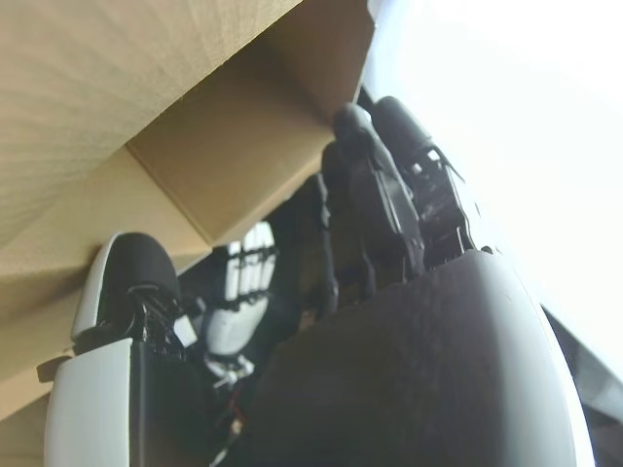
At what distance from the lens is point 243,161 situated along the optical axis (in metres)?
0.249

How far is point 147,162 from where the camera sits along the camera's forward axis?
23.6 centimetres

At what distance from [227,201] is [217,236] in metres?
0.028

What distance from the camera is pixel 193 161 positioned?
0.795 ft

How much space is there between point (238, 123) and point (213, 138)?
23mm

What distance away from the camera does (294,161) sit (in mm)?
254

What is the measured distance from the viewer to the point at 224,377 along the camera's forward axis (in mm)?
462

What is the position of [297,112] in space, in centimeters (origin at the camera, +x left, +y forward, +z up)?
(2.9, 25.7, 10.9)

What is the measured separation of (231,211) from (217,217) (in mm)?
11

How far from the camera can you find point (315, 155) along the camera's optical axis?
25.6 cm

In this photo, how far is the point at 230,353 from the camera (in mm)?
464

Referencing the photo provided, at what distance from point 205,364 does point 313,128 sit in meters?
0.360

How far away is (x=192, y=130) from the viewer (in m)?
0.245

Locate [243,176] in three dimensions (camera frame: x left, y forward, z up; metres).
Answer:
(0.069, 0.248, 0.055)

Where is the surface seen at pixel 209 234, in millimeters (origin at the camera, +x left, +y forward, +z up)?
(92, 240, 10)

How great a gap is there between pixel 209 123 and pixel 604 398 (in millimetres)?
618

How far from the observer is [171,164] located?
239 mm
